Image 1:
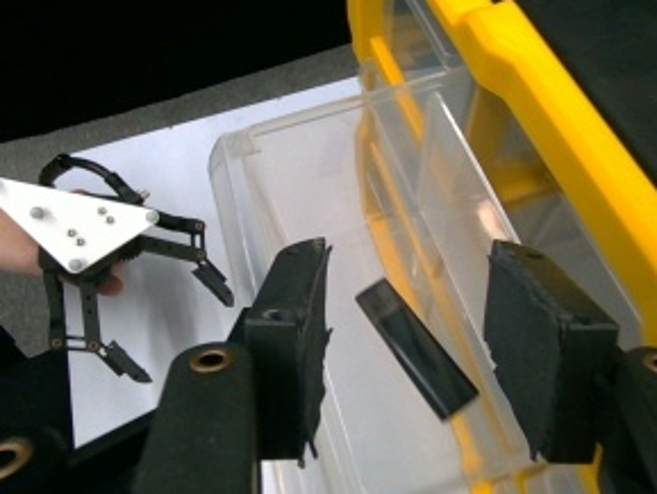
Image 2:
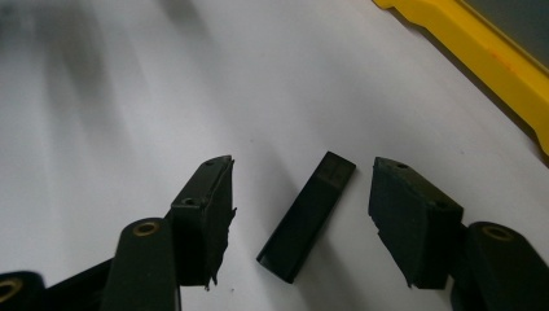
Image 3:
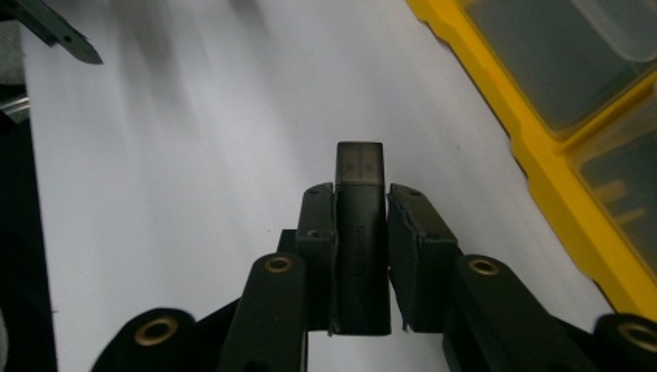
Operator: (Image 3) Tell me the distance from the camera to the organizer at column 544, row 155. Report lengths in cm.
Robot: 17.9 centimetres
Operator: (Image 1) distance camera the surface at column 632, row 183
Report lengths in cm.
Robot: 11.9 centimetres
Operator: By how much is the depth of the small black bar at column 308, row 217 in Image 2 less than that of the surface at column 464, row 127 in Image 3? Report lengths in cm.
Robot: 8.9 centimetres
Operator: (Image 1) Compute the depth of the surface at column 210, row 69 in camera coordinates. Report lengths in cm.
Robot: 119.1 centimetres
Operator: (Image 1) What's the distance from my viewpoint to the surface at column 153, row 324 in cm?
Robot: 45.1 centimetres
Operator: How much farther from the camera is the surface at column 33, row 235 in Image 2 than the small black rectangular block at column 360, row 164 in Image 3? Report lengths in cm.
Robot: 4.6 centimetres
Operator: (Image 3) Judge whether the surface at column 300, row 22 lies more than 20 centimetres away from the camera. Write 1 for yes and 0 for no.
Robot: 1
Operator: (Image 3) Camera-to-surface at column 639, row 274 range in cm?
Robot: 15.4 centimetres
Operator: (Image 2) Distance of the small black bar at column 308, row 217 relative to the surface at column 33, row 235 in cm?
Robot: 14.5 centimetres
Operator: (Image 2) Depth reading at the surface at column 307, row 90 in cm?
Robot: 16.3 centimetres
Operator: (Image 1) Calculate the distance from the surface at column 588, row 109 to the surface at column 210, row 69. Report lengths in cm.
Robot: 118.2 centimetres
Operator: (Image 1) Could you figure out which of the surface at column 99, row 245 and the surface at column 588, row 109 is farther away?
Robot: the surface at column 99, row 245
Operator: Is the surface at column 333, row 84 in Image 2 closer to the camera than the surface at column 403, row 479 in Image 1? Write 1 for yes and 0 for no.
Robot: 1
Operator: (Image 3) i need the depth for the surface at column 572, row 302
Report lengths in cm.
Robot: 17.5 centimetres
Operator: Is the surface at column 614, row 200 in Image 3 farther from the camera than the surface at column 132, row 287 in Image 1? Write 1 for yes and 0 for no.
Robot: 0
